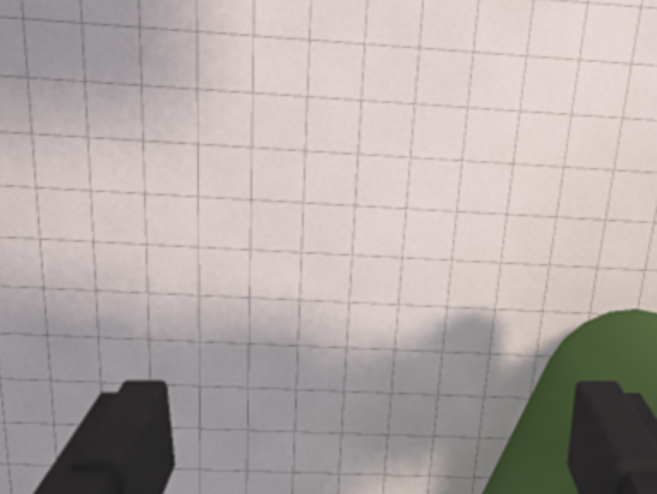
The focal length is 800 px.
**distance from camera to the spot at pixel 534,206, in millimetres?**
Approximately 162mm.

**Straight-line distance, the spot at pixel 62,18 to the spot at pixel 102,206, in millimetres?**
Approximately 35mm.

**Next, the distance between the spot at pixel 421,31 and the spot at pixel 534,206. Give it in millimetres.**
Approximately 41mm.

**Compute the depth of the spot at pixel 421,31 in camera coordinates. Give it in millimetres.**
Approximately 153mm.

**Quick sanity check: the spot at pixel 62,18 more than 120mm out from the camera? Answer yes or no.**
Yes.

